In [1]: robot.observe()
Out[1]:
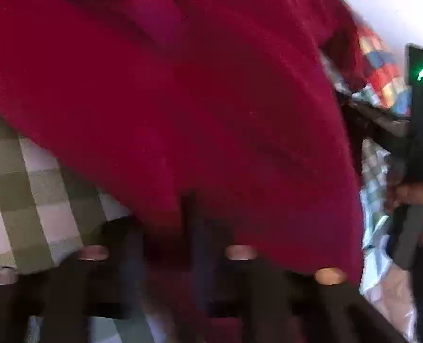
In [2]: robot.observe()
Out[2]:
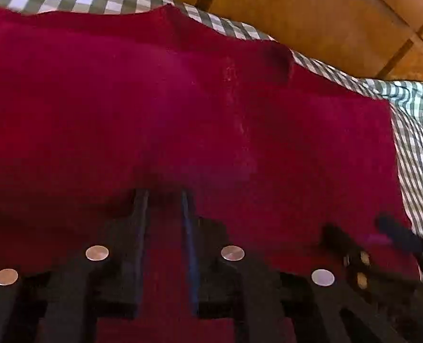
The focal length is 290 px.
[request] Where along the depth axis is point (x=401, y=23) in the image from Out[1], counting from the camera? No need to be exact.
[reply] About 35 in.
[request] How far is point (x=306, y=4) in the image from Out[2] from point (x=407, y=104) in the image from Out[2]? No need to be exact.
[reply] About 15 in, straight-line.
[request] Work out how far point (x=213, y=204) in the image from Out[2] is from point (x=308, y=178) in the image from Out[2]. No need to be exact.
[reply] Estimated: 3 in.
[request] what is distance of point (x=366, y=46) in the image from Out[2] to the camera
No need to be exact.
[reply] 17 in.
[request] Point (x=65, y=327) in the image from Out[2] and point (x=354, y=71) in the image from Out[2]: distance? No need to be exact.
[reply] Roughly 23 in in a straight line.
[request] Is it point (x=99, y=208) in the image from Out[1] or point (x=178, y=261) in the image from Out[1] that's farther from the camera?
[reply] Probably point (x=99, y=208) in the image from Out[1].
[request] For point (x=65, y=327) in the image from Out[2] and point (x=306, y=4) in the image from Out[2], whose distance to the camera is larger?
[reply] I think point (x=306, y=4) in the image from Out[2].
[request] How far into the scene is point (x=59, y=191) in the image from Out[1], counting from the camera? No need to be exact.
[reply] Maybe 5 in.
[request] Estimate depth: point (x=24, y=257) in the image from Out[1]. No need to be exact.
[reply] Point (x=24, y=257) in the image from Out[1] sits about 4 in away.
